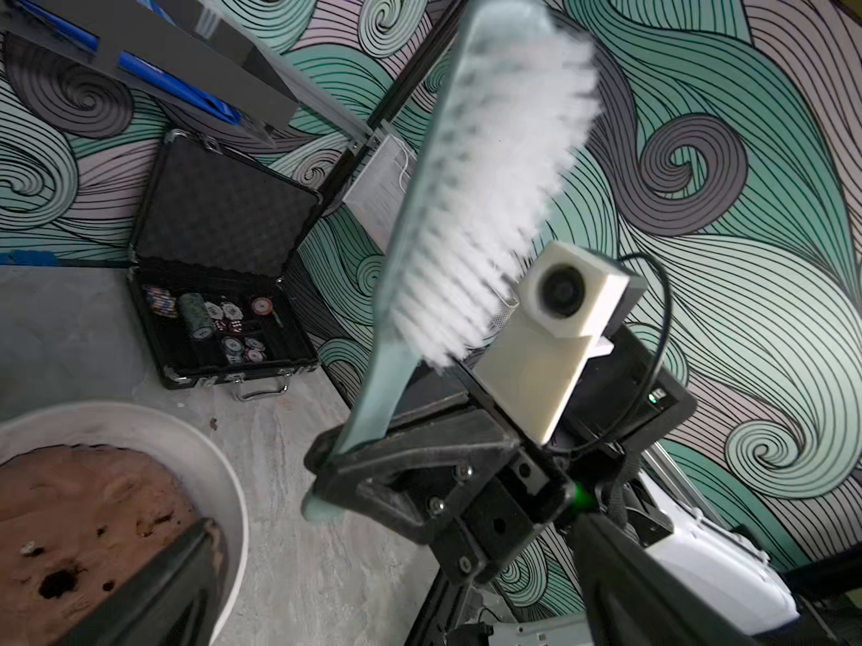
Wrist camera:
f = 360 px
What's the approach-axis offset to the white ceramic pot seen at (124, 425) from the fingertips? Use a full sentence. Answer: The axial distance from the jaws to the white ceramic pot seen at (124, 425) is 18.2 centimetres.
How far must the jaws travel forward to reach the level of the lumpy reddish-brown soil mass seen at (31, 546)? Use a full sentence. Answer: In the pointing direction, the distance still to close between the jaws and the lumpy reddish-brown soil mass seen at (31, 546) is 9.9 centimetres.
If the gripper were to line up with the white ceramic pot seen at (124, 425), would it shift left or right? Use a full sentence. Answer: To reach the white ceramic pot seen at (124, 425), the hand has to go left.
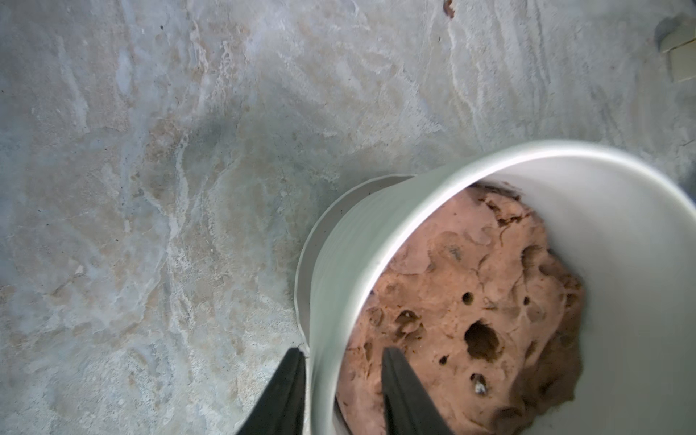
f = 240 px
What's the approach-axis offset to the white ceramic pot seen at (620, 216) from the fingertips? Use a full sentence. Answer: The axial distance from the jaws to the white ceramic pot seen at (620, 216) is 3.9 centimetres.
How far must the jaws travel forward to reach the level of the lumpy reddish-brown soil mass seen at (477, 301)? Use a full sentence. Answer: In the pointing direction, the distance still to close between the jaws and the lumpy reddish-brown soil mass seen at (477, 301) is 4.7 centimetres.
If the gripper were to line up with the white ceramic pot seen at (620, 216), would it shift left or right? Use a full sentence. Answer: To reach the white ceramic pot seen at (620, 216), the hand has to go right.
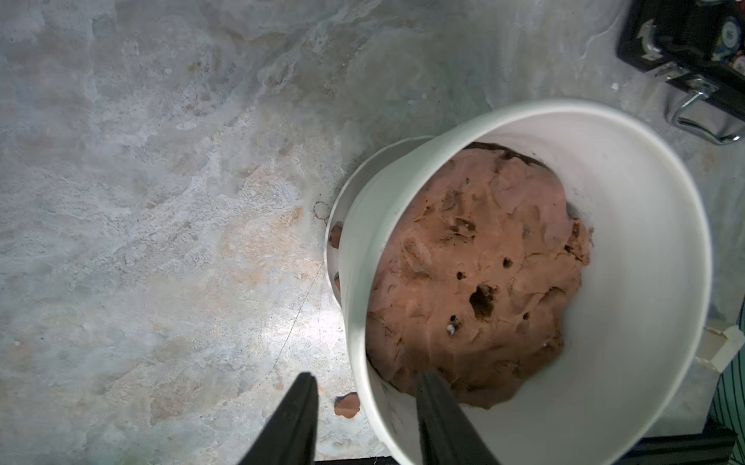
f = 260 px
What's the approach-axis offset to the white ceramic pot seen at (650, 273) from the fingertips? Use a full sentence. Answer: The axial distance from the jaws to the white ceramic pot seen at (650, 273) is 7.1 centimetres.
If the gripper were to line up with the white ceramic pot seen at (650, 273), would it shift left or right? Use a full sentence. Answer: To reach the white ceramic pot seen at (650, 273), the hand has to go right.
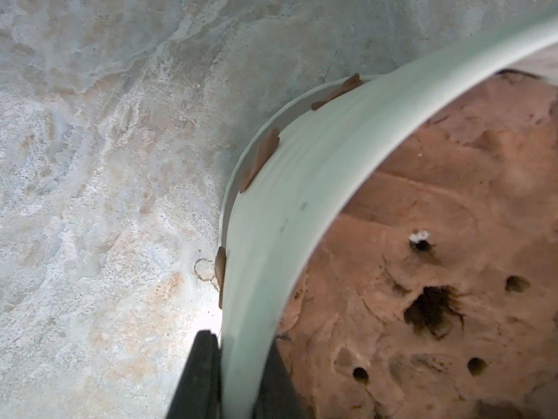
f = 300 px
What's the approach-axis offset to the lumpy reddish-brown soil mass seen at (462, 311) from the fingertips? Use a full sentence. Answer: The axial distance from the jaws to the lumpy reddish-brown soil mass seen at (462, 311) is 2.1 centimetres.
If the gripper were to line up with the lumpy reddish-brown soil mass seen at (462, 311), would it shift left or right? Use a full sentence. Answer: To reach the lumpy reddish-brown soil mass seen at (462, 311), the hand has to go right.
